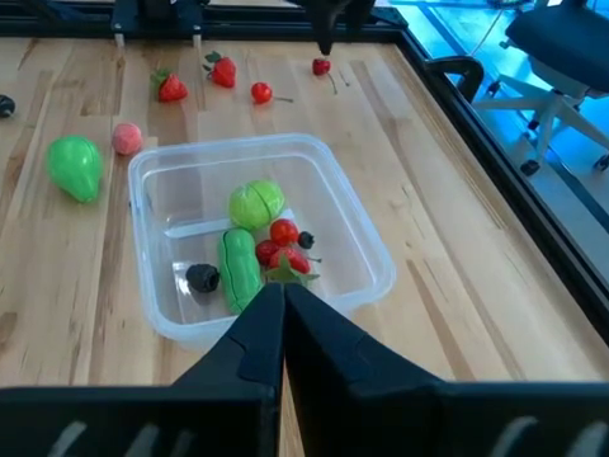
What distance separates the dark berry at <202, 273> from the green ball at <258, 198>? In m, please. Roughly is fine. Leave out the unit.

0.08

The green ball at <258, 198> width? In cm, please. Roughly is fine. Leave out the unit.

5

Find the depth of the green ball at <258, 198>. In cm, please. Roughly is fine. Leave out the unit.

36

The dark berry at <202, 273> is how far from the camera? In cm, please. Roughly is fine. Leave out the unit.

33

